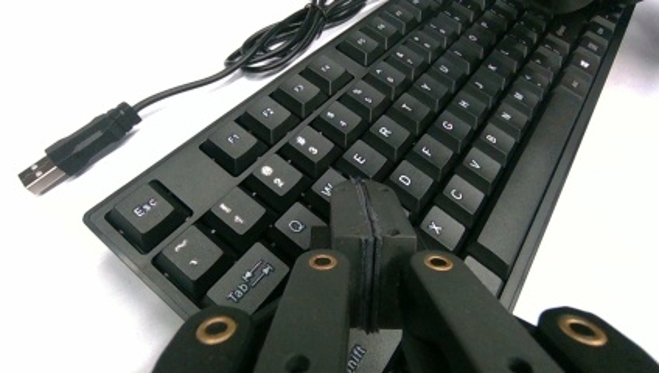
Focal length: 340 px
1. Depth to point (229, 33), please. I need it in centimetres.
19.0
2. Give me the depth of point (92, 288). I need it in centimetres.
11.2
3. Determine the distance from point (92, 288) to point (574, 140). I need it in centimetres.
21.4
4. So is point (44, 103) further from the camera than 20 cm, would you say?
No.
